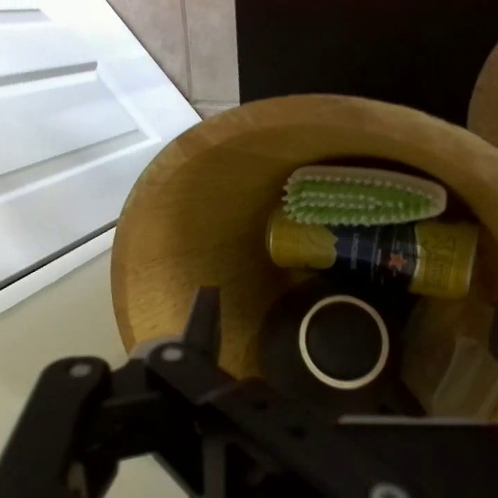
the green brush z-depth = 32.8 cm
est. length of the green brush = 10.1 cm
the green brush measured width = 3.9 cm
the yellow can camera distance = 33.7 cm
